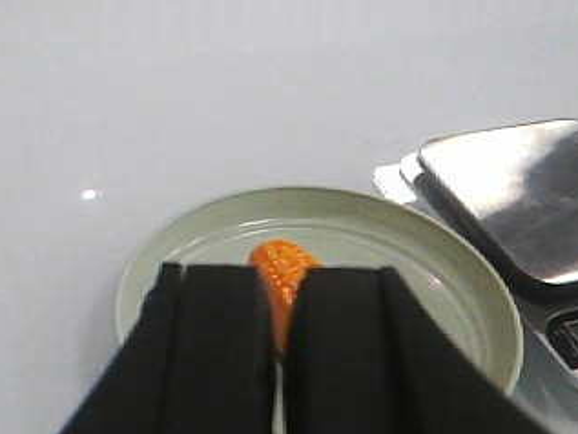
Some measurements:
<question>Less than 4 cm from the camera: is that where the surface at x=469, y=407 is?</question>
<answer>No</answer>
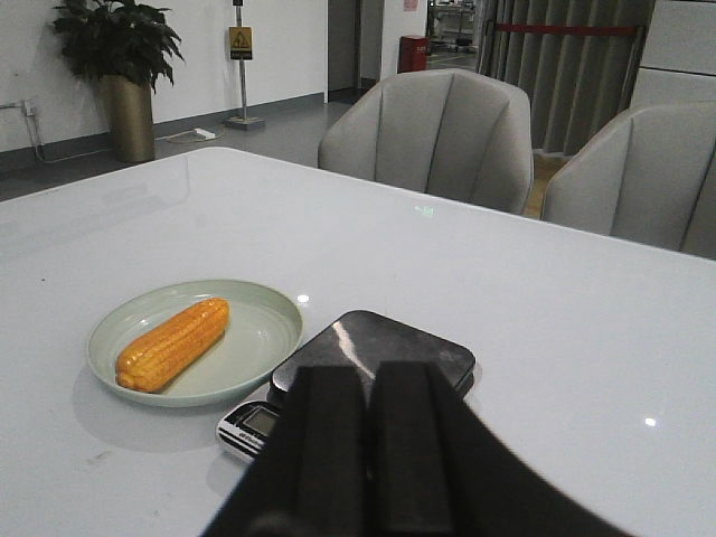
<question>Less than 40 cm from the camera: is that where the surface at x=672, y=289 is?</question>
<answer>No</answer>
